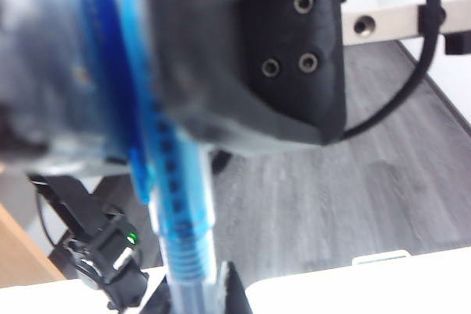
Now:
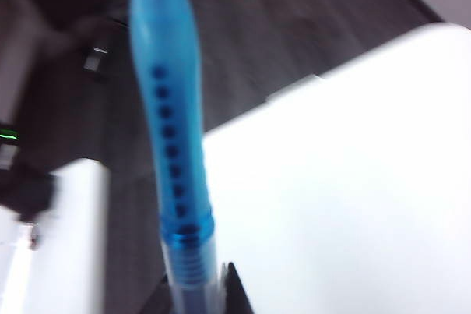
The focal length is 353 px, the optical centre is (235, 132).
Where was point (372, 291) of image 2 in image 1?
out of view
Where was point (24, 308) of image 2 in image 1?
out of view
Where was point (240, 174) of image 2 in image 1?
out of view
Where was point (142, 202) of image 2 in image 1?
hidden
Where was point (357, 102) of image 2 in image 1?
[446, 294]
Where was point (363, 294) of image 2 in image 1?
out of view
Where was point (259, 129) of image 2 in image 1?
[339, 288]
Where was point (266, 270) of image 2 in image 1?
out of view
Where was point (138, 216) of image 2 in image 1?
hidden
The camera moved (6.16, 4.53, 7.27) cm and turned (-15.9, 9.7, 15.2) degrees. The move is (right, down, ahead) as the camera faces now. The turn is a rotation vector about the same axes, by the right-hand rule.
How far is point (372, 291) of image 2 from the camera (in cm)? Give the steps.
In image 1: out of view, so can't triangulate
Depth by eye ≈ 34.7 cm
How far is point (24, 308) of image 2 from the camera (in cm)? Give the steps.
In image 1: out of view, so can't triangulate
Depth by eye ≈ 42.7 cm
